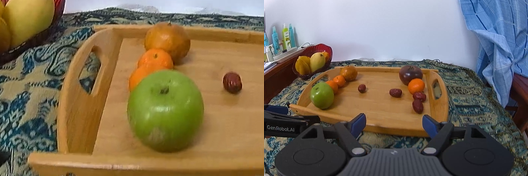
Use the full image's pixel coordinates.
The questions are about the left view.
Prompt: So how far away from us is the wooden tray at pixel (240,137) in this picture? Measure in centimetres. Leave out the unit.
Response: 23.6

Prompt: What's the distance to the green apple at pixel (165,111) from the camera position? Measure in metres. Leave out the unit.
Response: 0.190

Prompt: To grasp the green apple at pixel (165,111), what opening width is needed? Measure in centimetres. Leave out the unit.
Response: 5.6

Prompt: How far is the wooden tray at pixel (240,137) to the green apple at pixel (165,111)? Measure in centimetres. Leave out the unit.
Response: 8.3

